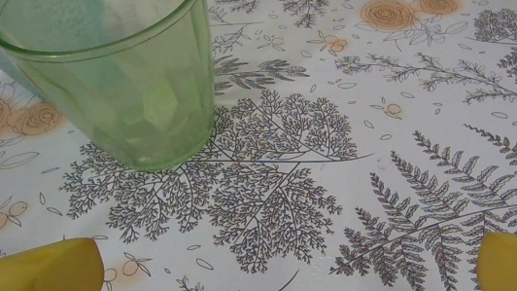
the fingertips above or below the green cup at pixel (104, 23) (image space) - Below
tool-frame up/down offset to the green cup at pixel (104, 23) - Up 3.0 cm
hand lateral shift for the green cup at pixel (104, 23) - Left 9.3 cm
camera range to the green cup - 19.2 cm
